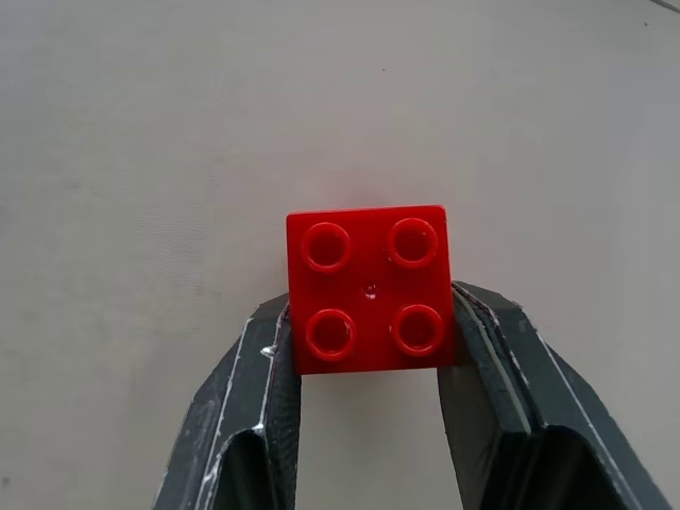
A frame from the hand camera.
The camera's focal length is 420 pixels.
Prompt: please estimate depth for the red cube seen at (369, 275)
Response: I'd estimate 82mm.

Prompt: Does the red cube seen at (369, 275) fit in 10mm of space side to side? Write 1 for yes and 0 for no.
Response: 0

